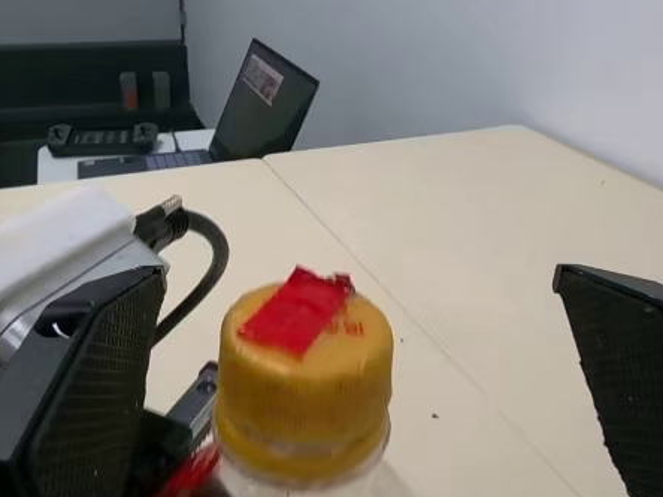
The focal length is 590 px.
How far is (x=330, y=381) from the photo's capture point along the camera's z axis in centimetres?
8.5

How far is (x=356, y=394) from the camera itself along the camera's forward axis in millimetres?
87

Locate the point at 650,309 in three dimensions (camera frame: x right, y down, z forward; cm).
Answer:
(4.2, 0.8, 7.9)

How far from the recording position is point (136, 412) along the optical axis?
0.280ft

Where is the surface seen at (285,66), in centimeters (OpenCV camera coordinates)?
(-6.9, -27.8, 88.7)

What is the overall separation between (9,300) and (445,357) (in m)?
0.330

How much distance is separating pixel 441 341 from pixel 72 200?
330 millimetres

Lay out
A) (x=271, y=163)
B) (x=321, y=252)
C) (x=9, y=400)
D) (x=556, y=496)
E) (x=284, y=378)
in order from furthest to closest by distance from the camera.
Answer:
1. (x=271, y=163)
2. (x=321, y=252)
3. (x=556, y=496)
4. (x=284, y=378)
5. (x=9, y=400)

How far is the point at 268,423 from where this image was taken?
0.278ft

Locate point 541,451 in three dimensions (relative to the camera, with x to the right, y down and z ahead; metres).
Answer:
(0.116, 0.112, 0.334)

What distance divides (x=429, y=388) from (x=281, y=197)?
11.71 inches

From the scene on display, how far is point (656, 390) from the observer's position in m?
0.078

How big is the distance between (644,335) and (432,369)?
31.5 cm

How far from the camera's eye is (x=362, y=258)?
0.511 meters

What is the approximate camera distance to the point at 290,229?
0.552 m

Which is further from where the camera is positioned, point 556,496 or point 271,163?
point 271,163

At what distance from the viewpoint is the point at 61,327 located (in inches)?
2.92

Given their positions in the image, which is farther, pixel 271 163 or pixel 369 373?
pixel 271 163

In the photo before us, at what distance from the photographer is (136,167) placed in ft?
3.245

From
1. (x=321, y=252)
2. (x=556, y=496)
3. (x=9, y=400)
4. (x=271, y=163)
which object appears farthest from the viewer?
(x=271, y=163)

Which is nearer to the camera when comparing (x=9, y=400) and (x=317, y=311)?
(x=9, y=400)
